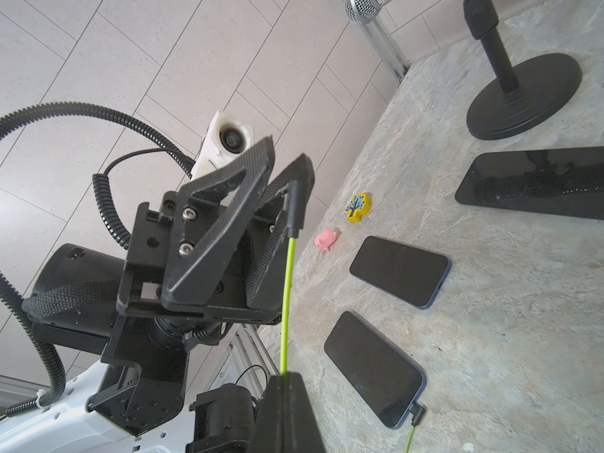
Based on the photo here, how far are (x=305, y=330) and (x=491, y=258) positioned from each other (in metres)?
0.305

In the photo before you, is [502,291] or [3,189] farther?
[3,189]

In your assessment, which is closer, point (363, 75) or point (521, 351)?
point (521, 351)

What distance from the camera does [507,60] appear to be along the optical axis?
34.7 cm

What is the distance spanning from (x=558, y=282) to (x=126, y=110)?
0.666 meters

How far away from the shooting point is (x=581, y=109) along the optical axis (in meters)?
0.318

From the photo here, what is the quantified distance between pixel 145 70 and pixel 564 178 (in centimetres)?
64.2

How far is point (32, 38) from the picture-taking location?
1.313 feet

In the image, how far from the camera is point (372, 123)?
71.5cm

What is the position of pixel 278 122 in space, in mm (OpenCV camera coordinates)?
(-60, -225, 607)

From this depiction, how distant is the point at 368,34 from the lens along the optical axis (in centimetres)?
65.5

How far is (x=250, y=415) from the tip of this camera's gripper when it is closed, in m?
0.293

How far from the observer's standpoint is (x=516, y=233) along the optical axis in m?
0.300

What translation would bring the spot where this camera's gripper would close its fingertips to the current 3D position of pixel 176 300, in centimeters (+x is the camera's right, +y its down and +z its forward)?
(-6.0, -1.9, 3.4)

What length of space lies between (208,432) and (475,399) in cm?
29.4

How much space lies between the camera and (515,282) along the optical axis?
0.904 feet

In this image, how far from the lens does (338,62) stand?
645 mm

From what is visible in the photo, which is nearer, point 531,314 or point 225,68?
point 531,314

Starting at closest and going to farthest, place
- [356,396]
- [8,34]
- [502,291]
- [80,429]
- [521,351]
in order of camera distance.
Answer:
[80,429] < [521,351] < [502,291] < [356,396] < [8,34]

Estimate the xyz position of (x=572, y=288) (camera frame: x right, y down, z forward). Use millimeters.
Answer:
(240, 52, 244)

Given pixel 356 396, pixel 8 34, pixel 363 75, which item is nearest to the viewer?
pixel 356 396

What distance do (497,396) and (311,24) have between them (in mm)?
691

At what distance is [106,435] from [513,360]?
0.379m

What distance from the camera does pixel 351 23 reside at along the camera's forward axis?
639 mm

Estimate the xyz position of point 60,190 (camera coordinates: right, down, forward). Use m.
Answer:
(-0.449, -0.064, 0.441)

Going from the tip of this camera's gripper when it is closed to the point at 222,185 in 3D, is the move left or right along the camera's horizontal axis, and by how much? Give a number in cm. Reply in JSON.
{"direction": "left", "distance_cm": 3.8}

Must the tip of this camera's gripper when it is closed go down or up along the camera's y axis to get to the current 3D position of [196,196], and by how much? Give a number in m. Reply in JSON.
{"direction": "up", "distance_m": 0.072}
